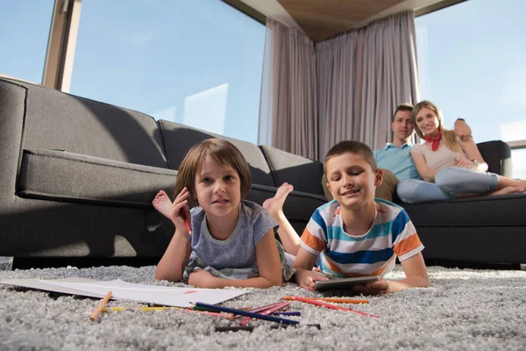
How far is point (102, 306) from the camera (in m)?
0.594
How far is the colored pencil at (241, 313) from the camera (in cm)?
56.9
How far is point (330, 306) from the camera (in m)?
0.727
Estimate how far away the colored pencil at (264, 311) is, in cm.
62.9
